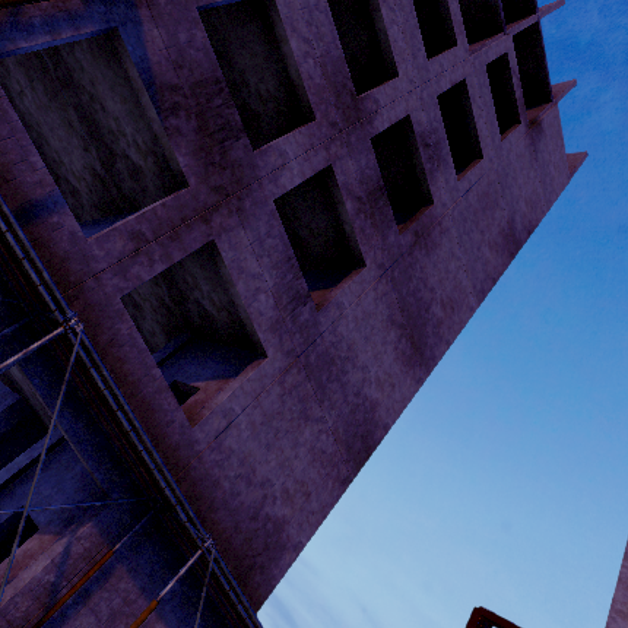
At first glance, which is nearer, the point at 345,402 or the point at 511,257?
the point at 345,402

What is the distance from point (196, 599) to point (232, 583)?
7.48 feet

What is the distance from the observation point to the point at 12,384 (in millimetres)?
13579

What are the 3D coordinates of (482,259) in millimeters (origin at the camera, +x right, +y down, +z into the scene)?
(6079, -2084, 17574)

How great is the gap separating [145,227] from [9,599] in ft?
19.5

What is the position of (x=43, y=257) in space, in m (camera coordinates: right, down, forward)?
(-4.11, -0.86, 6.68)

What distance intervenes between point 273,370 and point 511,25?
1898cm

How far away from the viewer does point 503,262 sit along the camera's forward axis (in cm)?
1889

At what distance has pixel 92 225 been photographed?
1194cm

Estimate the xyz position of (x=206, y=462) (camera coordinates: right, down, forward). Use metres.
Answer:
(-2.12, 2.84, 9.26)

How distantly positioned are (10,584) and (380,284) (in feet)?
32.9

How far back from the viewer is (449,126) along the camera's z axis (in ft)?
58.1

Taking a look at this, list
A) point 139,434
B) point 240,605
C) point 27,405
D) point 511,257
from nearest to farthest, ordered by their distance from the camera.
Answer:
point 139,434 < point 240,605 < point 27,405 < point 511,257

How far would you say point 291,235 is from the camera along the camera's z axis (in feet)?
47.2

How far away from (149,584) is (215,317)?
571cm

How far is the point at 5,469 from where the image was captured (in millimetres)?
10402

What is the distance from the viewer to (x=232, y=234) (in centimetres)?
925

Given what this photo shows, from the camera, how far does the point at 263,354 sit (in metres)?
10.3

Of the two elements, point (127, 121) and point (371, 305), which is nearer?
point (127, 121)

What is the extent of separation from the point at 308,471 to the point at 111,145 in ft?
29.3

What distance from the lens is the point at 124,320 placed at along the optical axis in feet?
25.4

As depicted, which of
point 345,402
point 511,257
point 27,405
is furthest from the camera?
point 511,257

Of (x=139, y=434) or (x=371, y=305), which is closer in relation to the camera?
(x=139, y=434)
